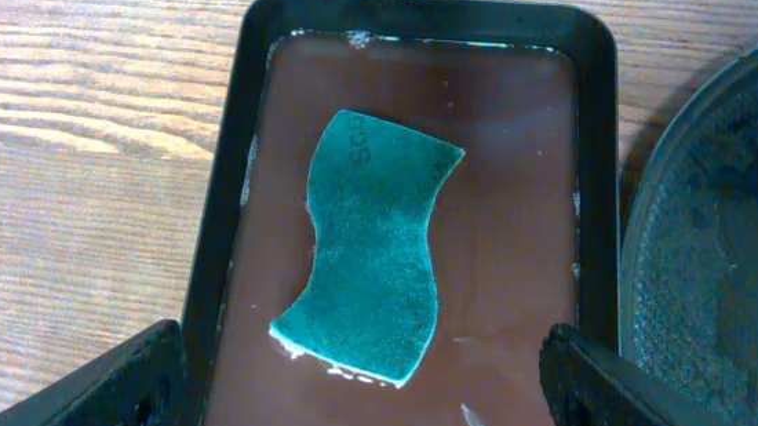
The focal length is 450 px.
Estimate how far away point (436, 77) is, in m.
0.251
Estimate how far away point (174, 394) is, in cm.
9.2
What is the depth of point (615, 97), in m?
0.207
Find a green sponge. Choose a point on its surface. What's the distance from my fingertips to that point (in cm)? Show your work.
Where the fingertips would meet: at (358, 346), depth ≈ 9.5 cm
Green sponge: at (357, 320), depth ≈ 20.1 cm
Ahead = object depth − fingertip depth = 20.1 − 9.5 = 10.6 cm
Right of the fingertips ≈ -0.2 cm
Down from the fingertips ≈ 2.5 cm
Straight-line distance = √(ahead² + right² + down²) = √(10.6² + (-0.2)² + 2.5²) = 10.9 cm
